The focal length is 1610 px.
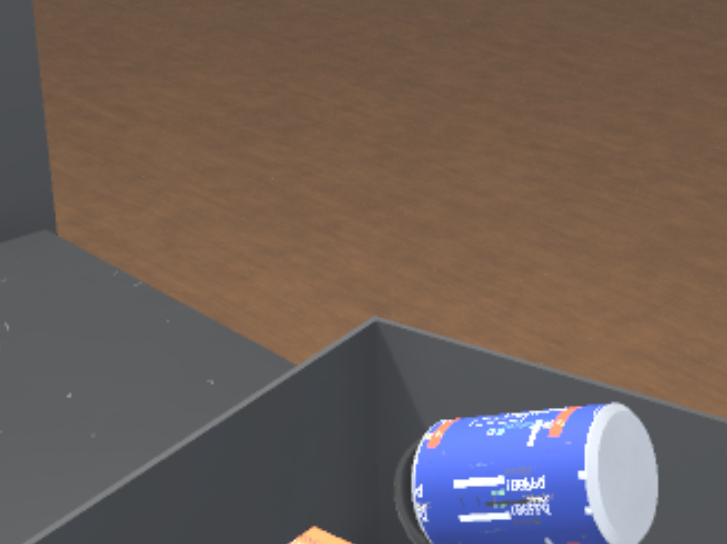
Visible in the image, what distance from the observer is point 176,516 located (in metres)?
0.878

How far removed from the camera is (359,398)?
1012 millimetres

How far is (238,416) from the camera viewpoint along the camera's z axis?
0.906 m

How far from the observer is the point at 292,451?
0.961 m

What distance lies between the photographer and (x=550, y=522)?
787 mm

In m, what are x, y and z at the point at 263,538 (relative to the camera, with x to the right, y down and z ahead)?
(-0.060, 0.160, 0.957)

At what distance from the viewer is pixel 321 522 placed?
3.309 ft

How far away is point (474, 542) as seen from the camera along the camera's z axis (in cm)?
82.1

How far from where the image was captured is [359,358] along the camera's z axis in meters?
1.001

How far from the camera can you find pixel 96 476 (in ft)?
3.820
